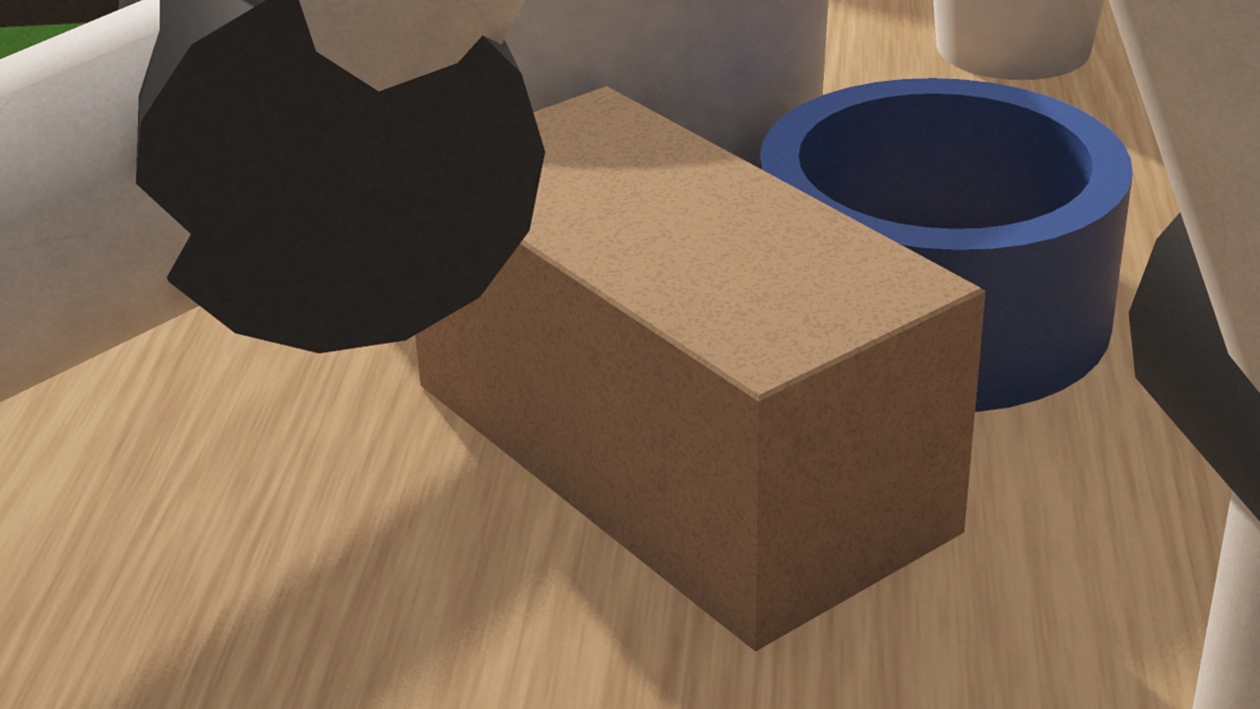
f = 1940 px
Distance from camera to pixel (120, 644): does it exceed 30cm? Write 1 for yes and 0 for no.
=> 1
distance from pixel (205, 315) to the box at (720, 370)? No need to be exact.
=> 20cm.
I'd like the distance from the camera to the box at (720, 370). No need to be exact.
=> 39cm.
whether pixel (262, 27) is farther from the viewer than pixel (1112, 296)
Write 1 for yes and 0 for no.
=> 0
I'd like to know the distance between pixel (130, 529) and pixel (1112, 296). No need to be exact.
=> 25cm.
